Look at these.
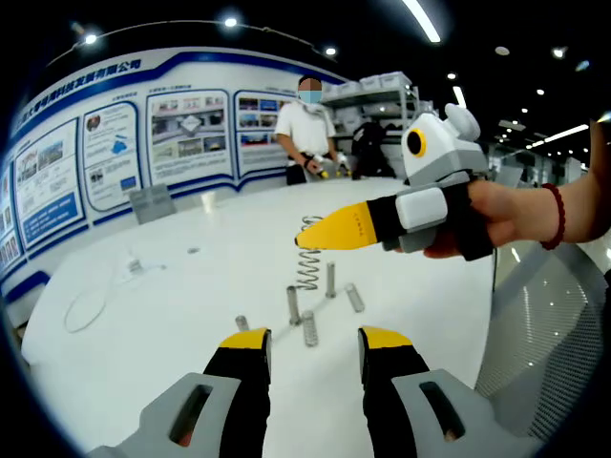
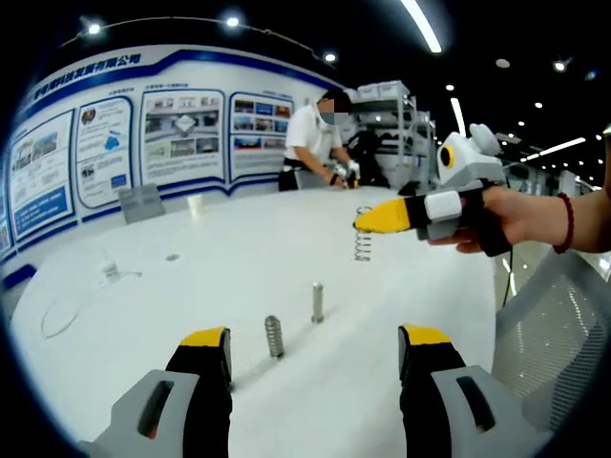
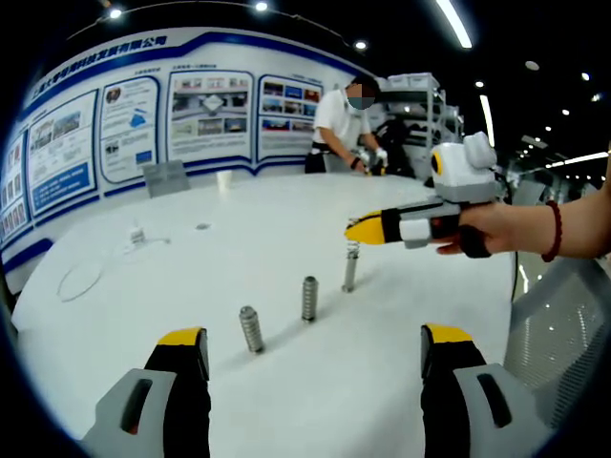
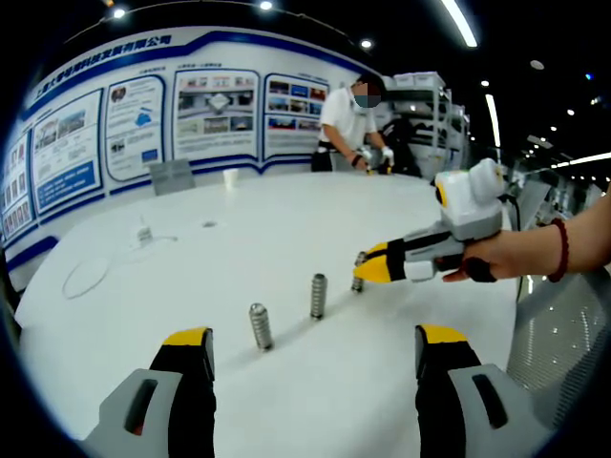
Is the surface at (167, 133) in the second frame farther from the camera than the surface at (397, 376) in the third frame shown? Yep.
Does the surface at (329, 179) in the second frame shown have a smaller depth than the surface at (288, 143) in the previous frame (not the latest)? Yep.
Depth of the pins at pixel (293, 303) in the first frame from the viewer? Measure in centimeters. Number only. 23
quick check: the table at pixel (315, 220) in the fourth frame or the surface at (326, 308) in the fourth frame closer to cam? surface at (326, 308) in the fourth frame
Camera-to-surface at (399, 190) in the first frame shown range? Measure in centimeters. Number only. 115
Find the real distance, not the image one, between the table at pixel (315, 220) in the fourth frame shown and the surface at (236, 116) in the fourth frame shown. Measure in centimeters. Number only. 197
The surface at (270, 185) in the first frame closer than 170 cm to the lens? Nope.
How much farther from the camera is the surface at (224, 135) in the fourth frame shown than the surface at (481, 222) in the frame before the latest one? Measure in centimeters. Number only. 167
